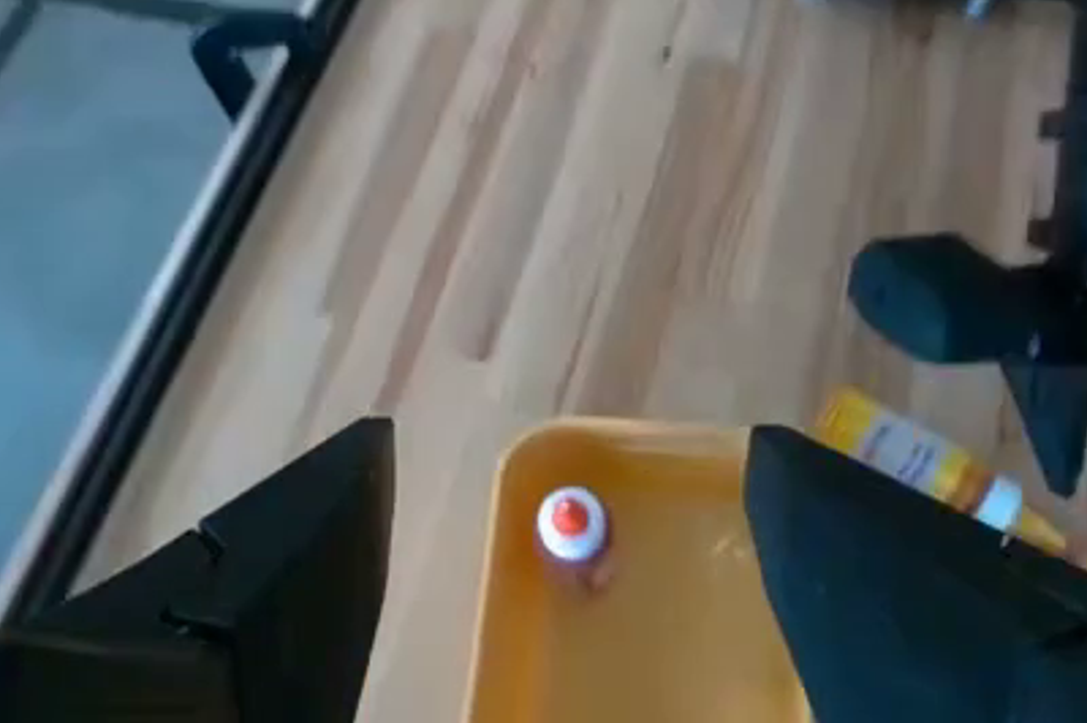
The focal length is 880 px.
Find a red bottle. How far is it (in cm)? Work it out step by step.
Position in the image: (572, 525)
Endpoints: (539, 539), (610, 539)
Size in the image = 610 - 539 = 71 px
Actual size ~ 2.9 cm
Depth = focal length * actual size / size in the image = 880 * 2.9 / 71 = 35.9 cm
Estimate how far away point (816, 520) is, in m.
0.088
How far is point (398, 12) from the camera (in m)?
0.631
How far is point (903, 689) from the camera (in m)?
0.074
